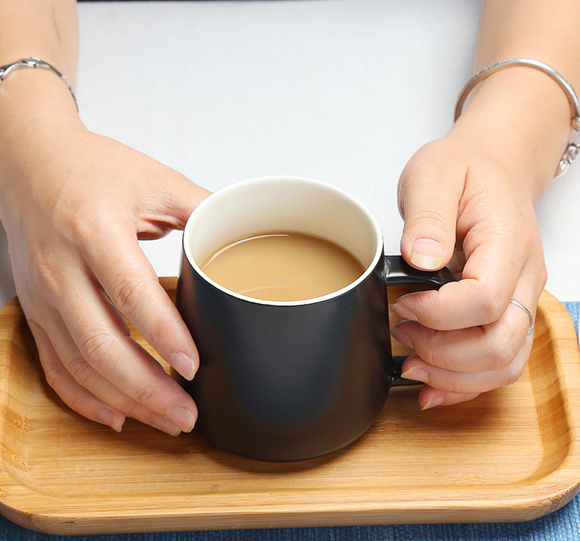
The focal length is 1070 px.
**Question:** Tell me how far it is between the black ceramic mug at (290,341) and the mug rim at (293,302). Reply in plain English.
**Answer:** The Euclidean distance from the black ceramic mug at (290,341) to the mug rim at (293,302) measures 0.7 inches.

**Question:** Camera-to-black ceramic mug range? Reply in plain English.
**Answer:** The depth of the black ceramic mug is 17.1 inches.

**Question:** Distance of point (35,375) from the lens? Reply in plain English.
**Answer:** As far as I can tell, point (35,375) is 20.7 inches from the camera.

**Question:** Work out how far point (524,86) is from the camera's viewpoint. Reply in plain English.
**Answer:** From the viewpoint of this photo, point (524,86) is 23.2 inches away.

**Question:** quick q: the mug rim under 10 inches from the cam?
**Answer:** nope

